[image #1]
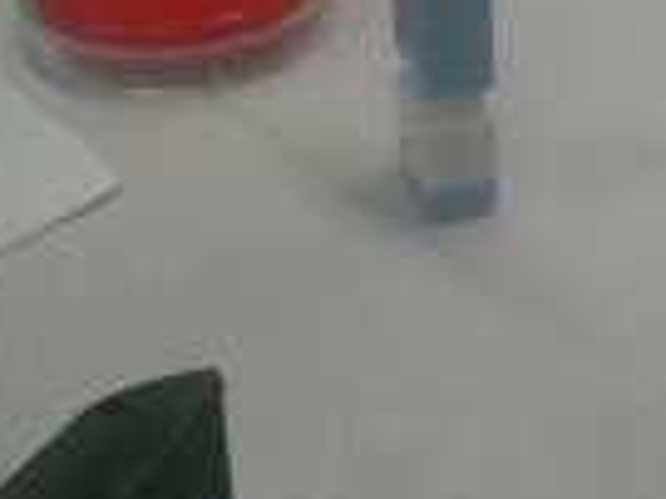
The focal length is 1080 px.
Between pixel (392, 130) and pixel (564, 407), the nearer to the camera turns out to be pixel (564, 407).
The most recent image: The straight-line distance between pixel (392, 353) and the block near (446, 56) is 5.6 cm.
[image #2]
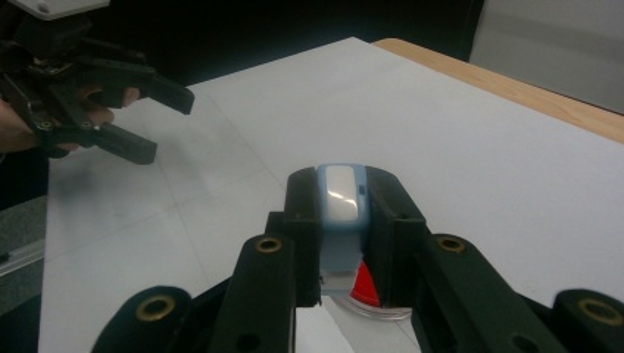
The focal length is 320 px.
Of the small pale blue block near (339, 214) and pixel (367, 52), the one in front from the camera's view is the small pale blue block near (339, 214).
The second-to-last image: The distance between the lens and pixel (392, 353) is 20.3 cm.
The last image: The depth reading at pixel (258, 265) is 6.4 cm.
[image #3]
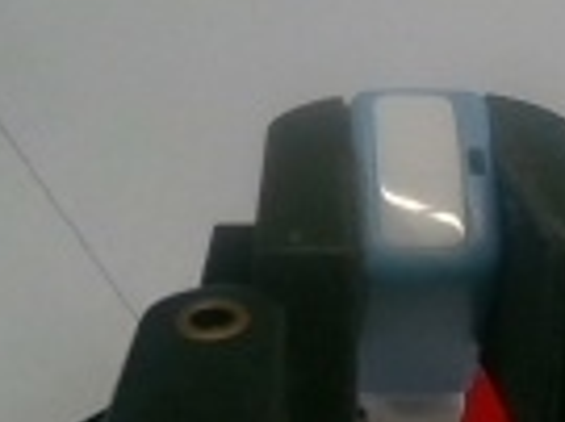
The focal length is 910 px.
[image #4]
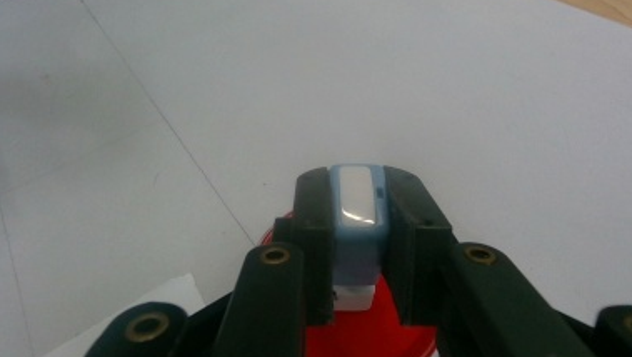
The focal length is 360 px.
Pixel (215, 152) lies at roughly 20.1 cm from the camera.
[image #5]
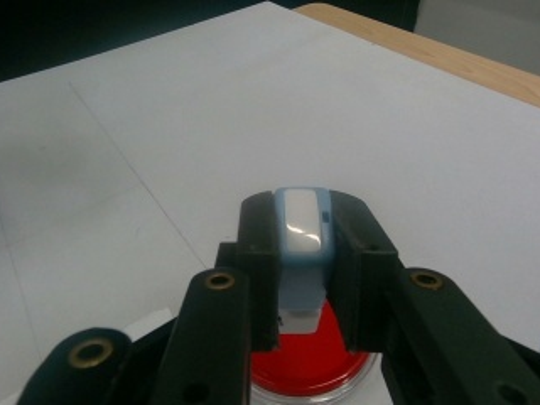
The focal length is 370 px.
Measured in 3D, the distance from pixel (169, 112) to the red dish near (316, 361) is 25.3 cm.
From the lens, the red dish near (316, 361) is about 15.9 cm away.
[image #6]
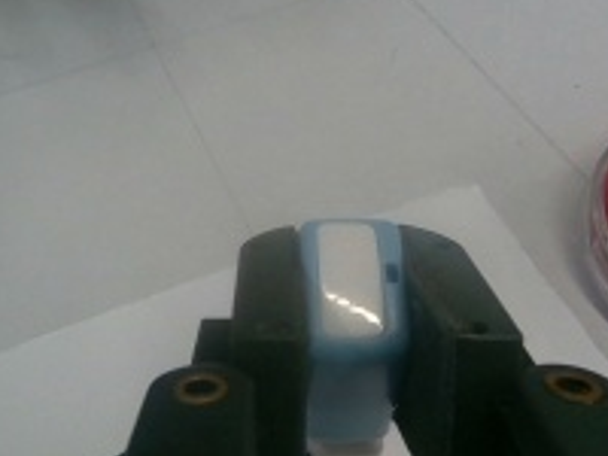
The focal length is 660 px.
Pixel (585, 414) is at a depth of 6.2 cm.
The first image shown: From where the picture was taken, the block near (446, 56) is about 20.4 cm away.
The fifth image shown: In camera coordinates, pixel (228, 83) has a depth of 36.0 cm.
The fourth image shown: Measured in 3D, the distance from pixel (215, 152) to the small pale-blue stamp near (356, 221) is 13.3 cm.
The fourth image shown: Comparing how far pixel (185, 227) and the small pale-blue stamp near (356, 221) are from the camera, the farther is pixel (185, 227).
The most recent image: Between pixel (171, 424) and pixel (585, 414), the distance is 3.8 cm.
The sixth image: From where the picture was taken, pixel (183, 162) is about 19.6 cm away.
